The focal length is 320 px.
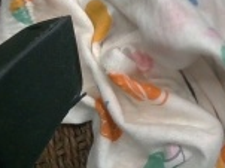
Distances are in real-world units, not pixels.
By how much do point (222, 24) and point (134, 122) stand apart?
0.068 m

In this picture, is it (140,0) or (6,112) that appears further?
(140,0)

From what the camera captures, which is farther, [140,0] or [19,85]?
[140,0]

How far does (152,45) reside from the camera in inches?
5.65

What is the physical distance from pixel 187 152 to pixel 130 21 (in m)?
0.068

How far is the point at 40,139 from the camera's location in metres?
0.086

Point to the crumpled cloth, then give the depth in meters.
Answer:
(210,79), 0.167 meters

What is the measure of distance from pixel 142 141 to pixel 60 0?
0.089m

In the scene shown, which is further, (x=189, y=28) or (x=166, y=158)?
(x=166, y=158)

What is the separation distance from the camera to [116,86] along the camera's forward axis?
0.510 feet

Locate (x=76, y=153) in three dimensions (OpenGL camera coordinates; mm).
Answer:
(-17, -37, -182)

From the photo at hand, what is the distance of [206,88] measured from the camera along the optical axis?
0.168 m

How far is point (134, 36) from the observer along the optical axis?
0.156m

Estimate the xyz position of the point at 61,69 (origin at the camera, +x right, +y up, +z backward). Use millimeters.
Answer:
(-13, 4, -92)

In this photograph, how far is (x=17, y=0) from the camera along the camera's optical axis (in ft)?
0.564

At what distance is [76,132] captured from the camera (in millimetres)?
185

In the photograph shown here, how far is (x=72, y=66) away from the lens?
9.7cm
